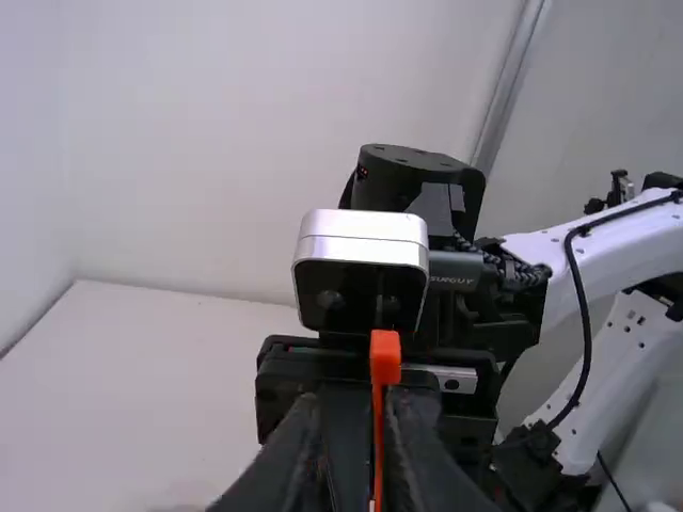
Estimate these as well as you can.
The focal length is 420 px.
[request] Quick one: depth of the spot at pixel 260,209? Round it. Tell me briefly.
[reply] 87 cm or so.
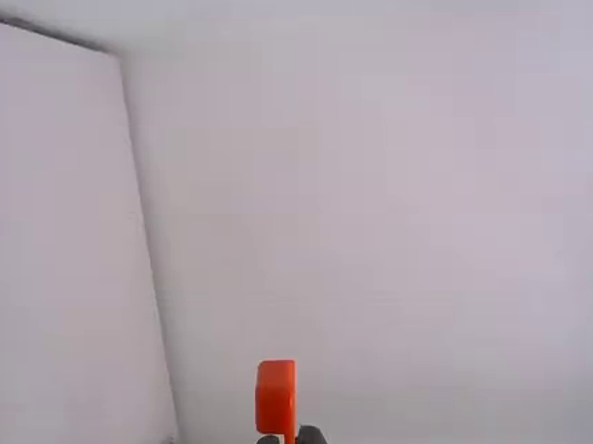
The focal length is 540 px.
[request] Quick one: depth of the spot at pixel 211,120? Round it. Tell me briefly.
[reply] 91 cm or so.
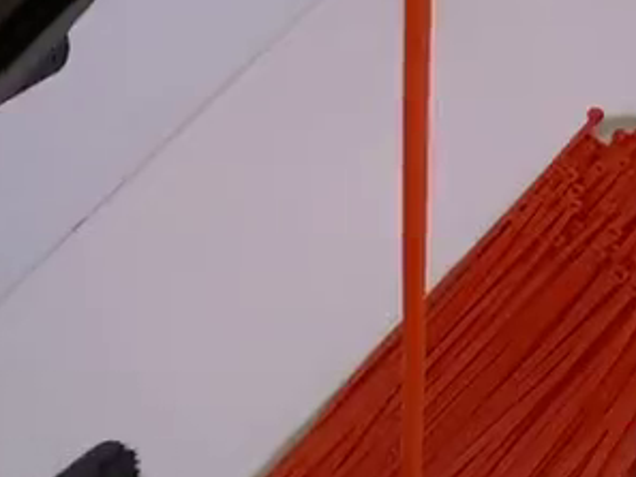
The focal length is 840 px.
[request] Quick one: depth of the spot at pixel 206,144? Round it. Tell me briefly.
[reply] 79 cm or so.
